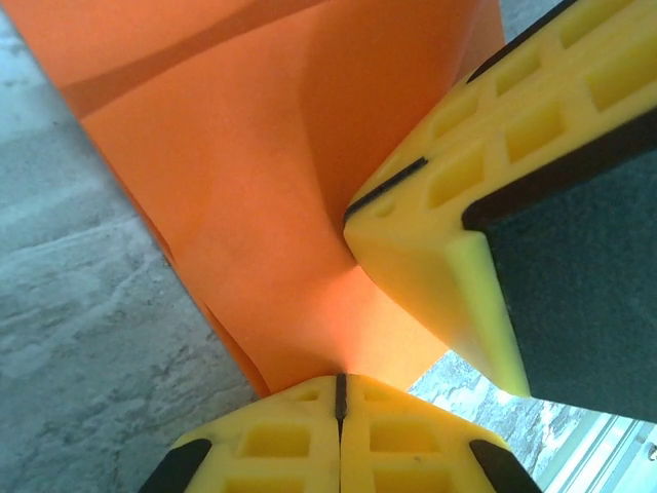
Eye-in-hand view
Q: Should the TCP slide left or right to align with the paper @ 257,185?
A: left
